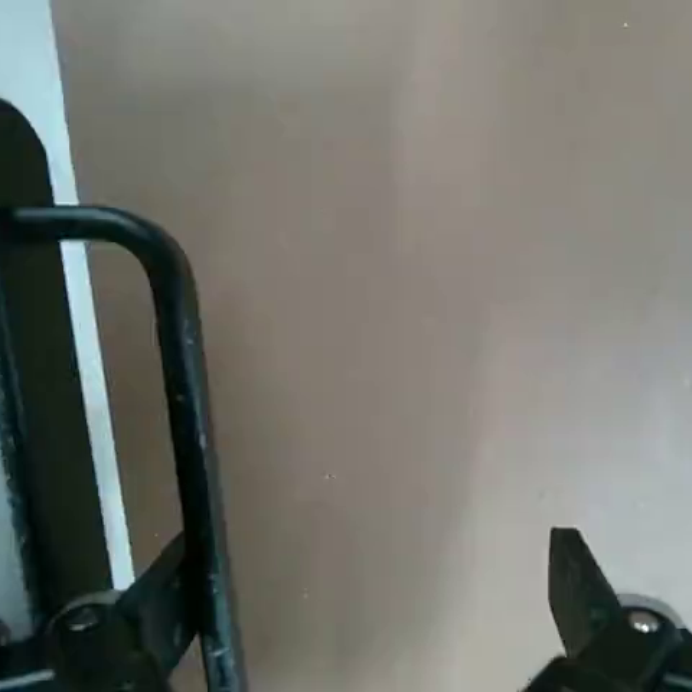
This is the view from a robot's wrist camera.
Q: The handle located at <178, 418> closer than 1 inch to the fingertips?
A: no
